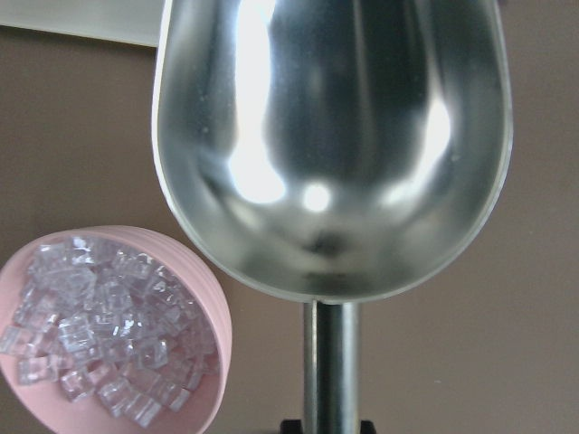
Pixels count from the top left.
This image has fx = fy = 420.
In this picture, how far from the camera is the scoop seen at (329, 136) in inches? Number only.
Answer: 5.3
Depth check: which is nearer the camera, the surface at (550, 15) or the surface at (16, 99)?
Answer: surface at (550, 15)
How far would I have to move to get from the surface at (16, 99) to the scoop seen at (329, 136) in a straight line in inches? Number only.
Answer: 14.7
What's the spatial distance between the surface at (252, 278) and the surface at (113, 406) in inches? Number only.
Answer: 12.9
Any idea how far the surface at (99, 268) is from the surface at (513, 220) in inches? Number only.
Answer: 13.0
